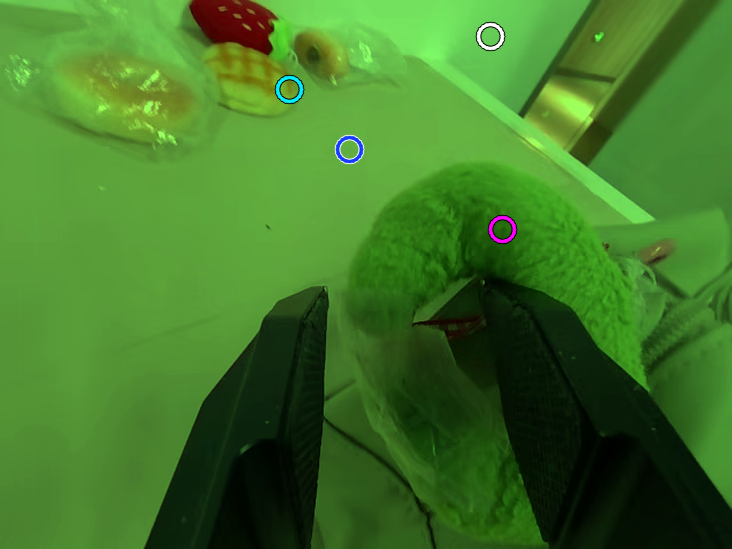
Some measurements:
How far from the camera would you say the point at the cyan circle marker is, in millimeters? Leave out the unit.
450
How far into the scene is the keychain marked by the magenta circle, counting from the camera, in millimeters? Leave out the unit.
96
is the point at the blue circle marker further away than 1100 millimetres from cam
nope
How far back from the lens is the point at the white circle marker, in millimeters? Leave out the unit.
908
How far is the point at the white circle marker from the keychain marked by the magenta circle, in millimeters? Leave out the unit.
968
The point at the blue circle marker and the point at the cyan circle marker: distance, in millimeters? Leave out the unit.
84
